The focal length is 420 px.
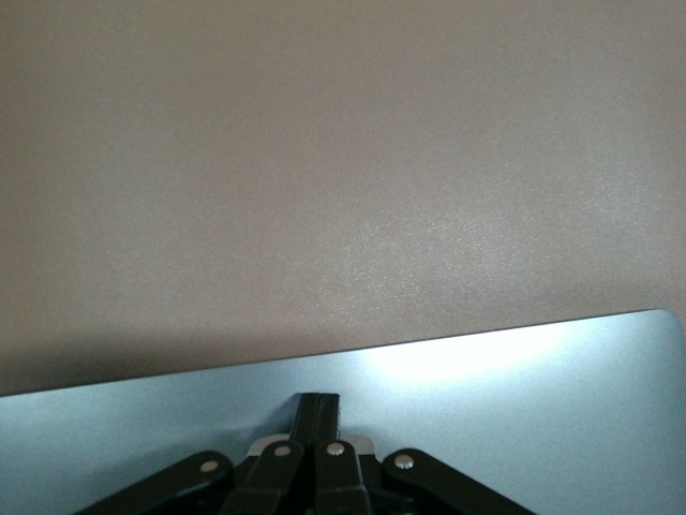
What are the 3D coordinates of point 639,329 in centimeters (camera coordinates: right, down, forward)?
(13.4, 3.1, 18.8)

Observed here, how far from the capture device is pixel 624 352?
18.6 cm

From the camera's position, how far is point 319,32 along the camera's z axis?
7.66 inches

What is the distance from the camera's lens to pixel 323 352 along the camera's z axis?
0.571 ft

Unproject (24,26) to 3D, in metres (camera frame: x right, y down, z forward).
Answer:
(-0.139, -0.102, 0.179)

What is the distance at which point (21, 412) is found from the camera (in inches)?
6.03

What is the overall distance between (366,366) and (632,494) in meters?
0.130

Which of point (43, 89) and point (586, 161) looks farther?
point (586, 161)

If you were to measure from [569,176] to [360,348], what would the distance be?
0.427 ft

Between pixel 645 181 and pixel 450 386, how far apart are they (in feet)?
0.466

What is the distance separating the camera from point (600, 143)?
0.668ft

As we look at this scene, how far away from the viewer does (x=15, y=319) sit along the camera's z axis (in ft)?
0.535

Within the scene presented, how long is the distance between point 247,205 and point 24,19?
4.95 inches

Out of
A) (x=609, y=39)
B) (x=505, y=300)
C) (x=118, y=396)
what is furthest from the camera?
(x=609, y=39)

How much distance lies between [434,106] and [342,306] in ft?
0.340

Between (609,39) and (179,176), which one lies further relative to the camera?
(609,39)

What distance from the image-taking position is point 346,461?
112mm

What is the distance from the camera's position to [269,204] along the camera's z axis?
0.593 feet

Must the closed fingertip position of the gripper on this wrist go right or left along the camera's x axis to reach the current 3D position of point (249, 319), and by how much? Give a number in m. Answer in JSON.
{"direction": "left", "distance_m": 0.030}

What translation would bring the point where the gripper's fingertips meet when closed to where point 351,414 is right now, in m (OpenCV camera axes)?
(0.012, -0.001, 0.004)

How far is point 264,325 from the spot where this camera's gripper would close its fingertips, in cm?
4.4

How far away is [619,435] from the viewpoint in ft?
0.592

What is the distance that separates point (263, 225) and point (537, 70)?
0.510ft

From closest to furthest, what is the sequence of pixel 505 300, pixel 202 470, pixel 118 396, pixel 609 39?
1. pixel 202 470
2. pixel 118 396
3. pixel 505 300
4. pixel 609 39

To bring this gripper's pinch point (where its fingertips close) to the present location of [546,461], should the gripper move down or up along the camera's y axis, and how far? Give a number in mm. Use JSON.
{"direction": "down", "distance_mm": 22}

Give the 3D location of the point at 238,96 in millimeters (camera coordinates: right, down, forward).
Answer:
(-48, -75, 186)

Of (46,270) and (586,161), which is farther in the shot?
(586,161)
